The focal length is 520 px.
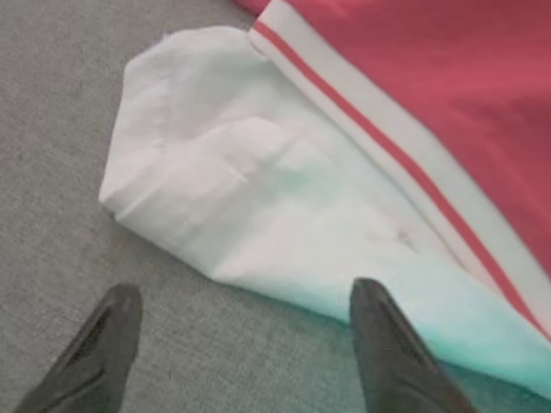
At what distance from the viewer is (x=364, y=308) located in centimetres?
9.9

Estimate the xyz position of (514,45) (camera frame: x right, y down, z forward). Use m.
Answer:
(0.071, -0.048, 0.165)

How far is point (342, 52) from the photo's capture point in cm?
17.3

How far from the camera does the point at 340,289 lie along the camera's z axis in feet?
0.44

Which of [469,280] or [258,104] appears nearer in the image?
[469,280]

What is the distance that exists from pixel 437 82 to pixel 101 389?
13.2 cm

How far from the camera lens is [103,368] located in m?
0.08

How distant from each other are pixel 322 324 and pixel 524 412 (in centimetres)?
5.4

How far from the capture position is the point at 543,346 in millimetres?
120

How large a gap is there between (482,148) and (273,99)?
0.214 ft

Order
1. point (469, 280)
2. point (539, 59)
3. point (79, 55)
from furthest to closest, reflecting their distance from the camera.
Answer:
1. point (79, 55)
2. point (539, 59)
3. point (469, 280)

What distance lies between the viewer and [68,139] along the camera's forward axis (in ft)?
0.55

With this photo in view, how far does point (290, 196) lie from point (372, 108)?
0.131ft

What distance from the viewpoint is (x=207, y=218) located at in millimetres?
148

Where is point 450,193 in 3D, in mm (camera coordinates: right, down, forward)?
(49, -3, 150)

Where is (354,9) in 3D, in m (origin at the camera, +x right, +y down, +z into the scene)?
(0.024, -0.062, 0.172)

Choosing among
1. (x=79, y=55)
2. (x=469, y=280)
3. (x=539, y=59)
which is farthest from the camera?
(x=79, y=55)

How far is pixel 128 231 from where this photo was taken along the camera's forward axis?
0.15 m

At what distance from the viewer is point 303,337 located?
0.448 feet

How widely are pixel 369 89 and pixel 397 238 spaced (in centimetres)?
5.2

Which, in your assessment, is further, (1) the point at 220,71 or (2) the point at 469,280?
(1) the point at 220,71

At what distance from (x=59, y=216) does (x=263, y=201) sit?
2.46 inches

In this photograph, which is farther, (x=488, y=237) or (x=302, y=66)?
(x=302, y=66)
